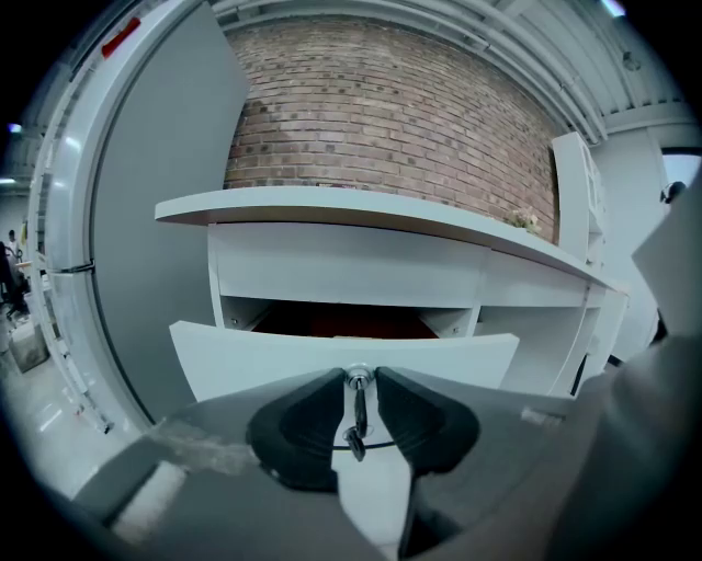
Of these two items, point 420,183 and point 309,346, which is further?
point 420,183

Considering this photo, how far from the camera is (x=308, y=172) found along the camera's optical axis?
0.597 m

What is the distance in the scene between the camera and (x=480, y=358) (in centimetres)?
12.6

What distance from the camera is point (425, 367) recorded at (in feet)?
0.396

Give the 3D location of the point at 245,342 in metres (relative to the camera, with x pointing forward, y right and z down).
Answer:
(0.108, -0.084, 0.043)

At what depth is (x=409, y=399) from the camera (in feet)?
0.238

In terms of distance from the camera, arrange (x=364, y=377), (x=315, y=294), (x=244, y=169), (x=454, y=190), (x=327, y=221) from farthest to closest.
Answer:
1. (x=454, y=190)
2. (x=244, y=169)
3. (x=315, y=294)
4. (x=327, y=221)
5. (x=364, y=377)

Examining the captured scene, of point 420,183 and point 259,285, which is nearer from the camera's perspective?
point 259,285

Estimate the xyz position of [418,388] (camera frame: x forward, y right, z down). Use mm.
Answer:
(72, 31, 52)

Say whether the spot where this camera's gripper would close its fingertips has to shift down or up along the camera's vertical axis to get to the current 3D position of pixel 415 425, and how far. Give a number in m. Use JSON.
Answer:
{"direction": "down", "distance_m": 0.019}

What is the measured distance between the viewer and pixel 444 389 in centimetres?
6.6

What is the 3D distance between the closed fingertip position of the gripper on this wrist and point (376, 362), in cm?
1.0

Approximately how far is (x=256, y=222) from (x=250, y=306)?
0.140 meters

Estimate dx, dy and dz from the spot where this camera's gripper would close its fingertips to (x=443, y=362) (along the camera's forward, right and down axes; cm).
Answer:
(1.2, 6.5, 1.1)

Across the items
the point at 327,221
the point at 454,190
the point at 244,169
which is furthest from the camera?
the point at 454,190

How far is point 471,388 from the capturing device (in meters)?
0.062

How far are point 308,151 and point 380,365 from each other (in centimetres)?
80.7

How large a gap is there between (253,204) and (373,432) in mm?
208

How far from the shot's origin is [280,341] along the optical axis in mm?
111

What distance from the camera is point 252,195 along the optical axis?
83mm

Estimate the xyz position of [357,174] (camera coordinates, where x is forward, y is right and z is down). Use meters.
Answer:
(0.619, 0.002, -0.466)

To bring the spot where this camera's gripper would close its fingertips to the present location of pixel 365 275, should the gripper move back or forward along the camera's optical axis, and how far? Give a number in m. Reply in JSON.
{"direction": "forward", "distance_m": 0.051}

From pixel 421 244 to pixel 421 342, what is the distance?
0.095 m

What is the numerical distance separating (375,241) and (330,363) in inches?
4.46

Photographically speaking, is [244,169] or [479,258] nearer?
[479,258]

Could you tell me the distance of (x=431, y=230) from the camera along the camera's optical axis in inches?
5.13

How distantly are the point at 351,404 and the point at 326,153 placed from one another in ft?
2.667
